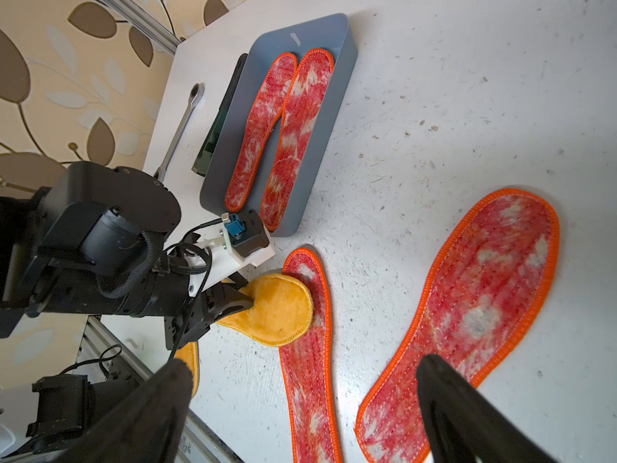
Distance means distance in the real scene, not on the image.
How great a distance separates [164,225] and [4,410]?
1.183ft

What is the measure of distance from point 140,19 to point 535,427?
38.16 inches

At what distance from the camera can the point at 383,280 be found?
258 mm

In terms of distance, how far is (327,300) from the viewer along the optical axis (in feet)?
0.924

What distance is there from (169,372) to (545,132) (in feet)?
0.952

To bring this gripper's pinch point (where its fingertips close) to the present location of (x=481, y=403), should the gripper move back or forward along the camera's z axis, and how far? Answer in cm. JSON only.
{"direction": "back", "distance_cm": 2.1}

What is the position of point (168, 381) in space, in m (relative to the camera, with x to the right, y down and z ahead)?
(-0.047, 0.046, 0.085)

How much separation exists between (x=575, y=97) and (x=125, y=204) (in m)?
0.340

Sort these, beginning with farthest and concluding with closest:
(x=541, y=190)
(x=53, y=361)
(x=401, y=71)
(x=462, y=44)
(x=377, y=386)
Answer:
(x=53, y=361) → (x=401, y=71) → (x=462, y=44) → (x=377, y=386) → (x=541, y=190)

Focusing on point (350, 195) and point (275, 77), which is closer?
point (350, 195)

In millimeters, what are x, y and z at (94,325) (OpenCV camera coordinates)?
(-523, 213, 613)

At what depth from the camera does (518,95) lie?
0.739 feet

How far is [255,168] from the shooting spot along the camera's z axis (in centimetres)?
38.9

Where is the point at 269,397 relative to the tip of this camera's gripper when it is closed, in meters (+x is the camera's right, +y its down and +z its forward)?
(-0.043, 0.132, 0.208)

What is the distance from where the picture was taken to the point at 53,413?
33.9cm

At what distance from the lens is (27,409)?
325 mm

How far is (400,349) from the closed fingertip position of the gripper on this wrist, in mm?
167

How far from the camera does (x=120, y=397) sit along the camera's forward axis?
16.19 inches

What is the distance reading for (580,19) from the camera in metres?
0.212

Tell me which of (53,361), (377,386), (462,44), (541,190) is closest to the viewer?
(541,190)

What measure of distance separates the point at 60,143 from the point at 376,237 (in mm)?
731

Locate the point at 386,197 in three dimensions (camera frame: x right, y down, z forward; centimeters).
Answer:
(8.0, -3.3, 27.2)

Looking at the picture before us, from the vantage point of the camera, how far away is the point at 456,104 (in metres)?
0.251

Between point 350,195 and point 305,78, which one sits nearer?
point 350,195

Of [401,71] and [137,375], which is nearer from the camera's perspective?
[401,71]

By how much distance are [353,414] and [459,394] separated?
209 mm

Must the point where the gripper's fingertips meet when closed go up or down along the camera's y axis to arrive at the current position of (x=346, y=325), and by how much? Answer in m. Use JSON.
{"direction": "down", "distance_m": 0.041}
